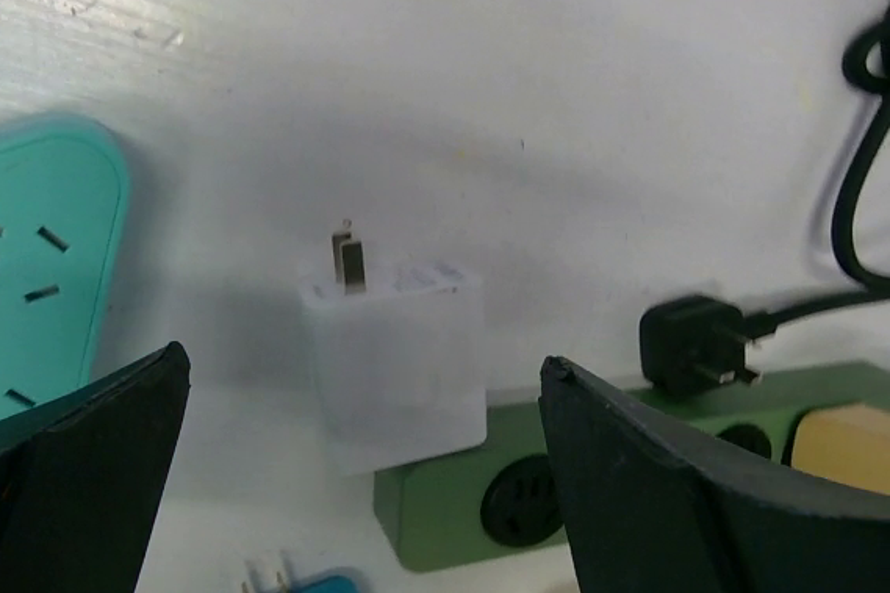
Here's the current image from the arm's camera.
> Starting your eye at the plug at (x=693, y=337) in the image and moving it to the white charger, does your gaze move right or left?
Left
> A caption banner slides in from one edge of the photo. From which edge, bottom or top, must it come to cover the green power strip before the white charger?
Bottom
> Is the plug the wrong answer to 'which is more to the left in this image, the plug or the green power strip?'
Yes
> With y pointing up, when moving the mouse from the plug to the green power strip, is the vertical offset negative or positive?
Negative
